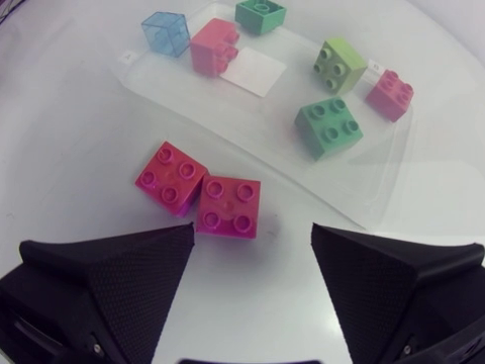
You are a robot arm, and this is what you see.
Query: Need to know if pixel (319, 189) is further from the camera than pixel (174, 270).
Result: Yes.
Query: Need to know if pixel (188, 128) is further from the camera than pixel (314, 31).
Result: No.
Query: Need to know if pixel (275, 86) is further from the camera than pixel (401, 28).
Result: No.
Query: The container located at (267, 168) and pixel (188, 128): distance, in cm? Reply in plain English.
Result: In the real scene, the container located at (267, 168) and pixel (188, 128) are separated by 6.0 cm, point to point.
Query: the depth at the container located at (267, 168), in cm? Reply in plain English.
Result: The range from the camera to the container located at (267, 168) is 14.7 cm.
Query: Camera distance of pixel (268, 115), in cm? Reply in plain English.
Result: From the viewpoint of this photo, pixel (268, 115) is 15.6 cm away.
